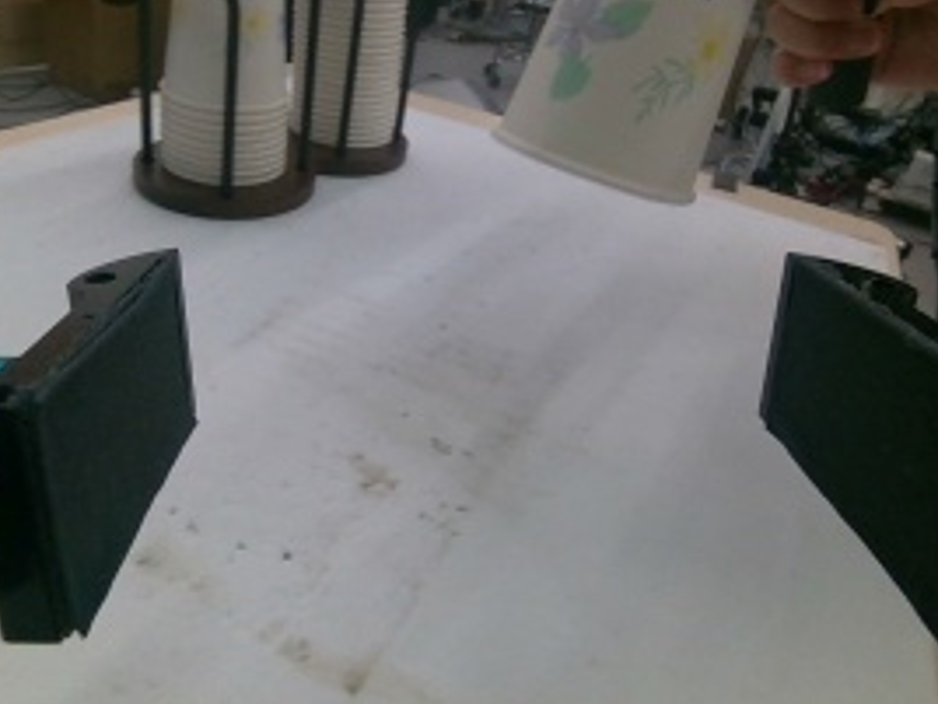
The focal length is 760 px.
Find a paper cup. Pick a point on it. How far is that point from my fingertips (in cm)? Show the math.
Where the fingertips would meet: pixel (474, 337), depth: about 11.4 cm
Paper cup: pixel (614, 110), depth: about 23.3 cm
Forward = object depth - fingertip depth = 23.3 - 11.4 = 11.9 cm
Right of the fingertips: about 5.3 cm
Down from the fingertips: about -6.2 cm
Distance = sqrt(forward^2 + right^2 + down^2) = sqrt(11.9^2 + 5.3^2 + (-6.2)^2) = 14.4 cm
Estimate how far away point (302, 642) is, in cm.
20.2
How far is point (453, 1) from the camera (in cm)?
397.2
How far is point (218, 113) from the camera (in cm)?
40.5
